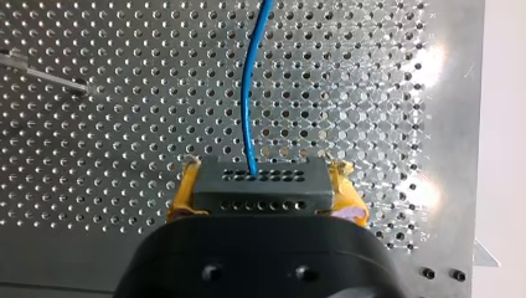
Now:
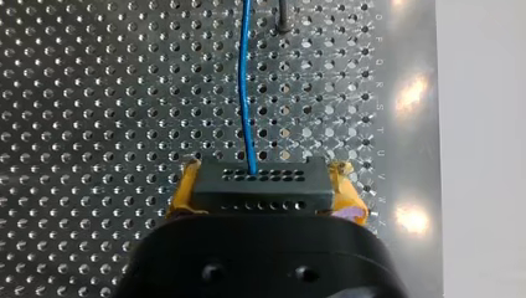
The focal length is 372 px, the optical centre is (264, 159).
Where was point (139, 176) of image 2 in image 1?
[218, 91]
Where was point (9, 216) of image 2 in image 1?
[106, 120]
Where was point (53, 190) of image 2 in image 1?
[145, 100]
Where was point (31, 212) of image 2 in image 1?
[125, 118]
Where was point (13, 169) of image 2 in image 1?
[109, 80]
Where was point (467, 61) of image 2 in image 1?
[511, 0]
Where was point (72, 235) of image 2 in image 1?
[160, 138]
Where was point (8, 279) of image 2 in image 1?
[105, 173]
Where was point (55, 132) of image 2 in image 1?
[146, 49]
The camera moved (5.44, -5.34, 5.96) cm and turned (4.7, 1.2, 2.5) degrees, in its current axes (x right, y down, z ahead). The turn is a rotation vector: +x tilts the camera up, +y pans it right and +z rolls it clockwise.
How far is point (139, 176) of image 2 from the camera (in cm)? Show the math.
Match in image 1: (218, 91)
Lens distortion: small
With the camera's turn undone = (218, 91) rotated by (-4.7, -1.2, -2.5) degrees = (208, 124)
Shift in x = 208 - 139 = 69 px
Pixels from centre = 208 - 264 = -56 px
Depth = (focal length · move right - pixels from centre · move ahead) / shift = (372 · 5.44 - (-56) · 5.96) / 69 = (2023.68 - (-333.76)) / 69 = 2357.44 / 69 = 34.2 cm
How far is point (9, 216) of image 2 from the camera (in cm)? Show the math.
Match in image 1: (106, 120)
Lens distortion: small
With the camera's turn undone = (106, 120) rotated by (-4.7, -1.2, -2.5) degrees = (97, 158)
Shift in x = 97 - 9 = 88 px
Pixels from centre = 97 - 264 = -167 px
Depth = (focal length · move right - pixels from centre · move ahead) / shift = (372 · 5.44 - (-167) · 5.96) / 88 = (2023.68 - (-995.32)) / 88 = 3019 / 88 = 34.3 cm
